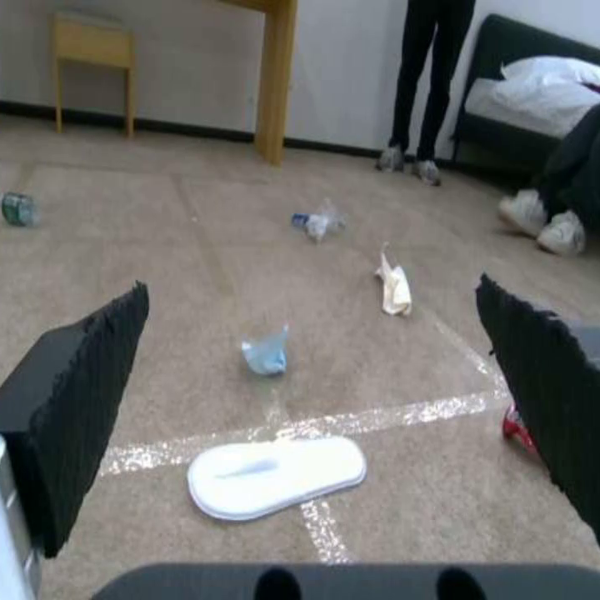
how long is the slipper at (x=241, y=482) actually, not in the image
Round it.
27 centimetres
